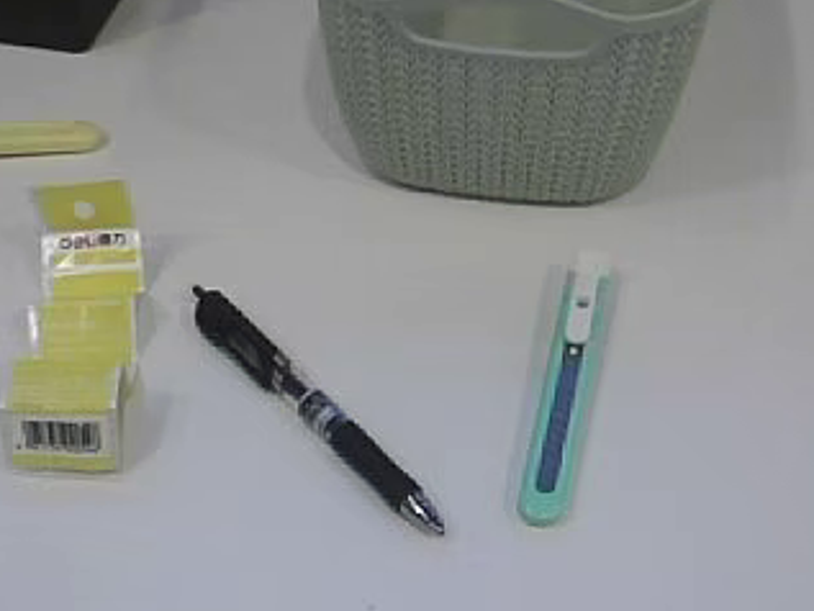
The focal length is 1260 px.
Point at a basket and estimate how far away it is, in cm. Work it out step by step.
Location: (519, 47)
Endpoints: (327, 60), (694, 60)
Size in the image = 694 - 327 = 367 px
Real size ≈ 13.7 cm
Depth = focal length * real size / size in the image = 1260 * 13.7 / 367 = 47.0 cm
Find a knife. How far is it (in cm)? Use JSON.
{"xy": [558, 388], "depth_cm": 44.4}
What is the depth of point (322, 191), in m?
0.52
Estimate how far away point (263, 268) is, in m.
0.49
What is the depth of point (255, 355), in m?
0.45
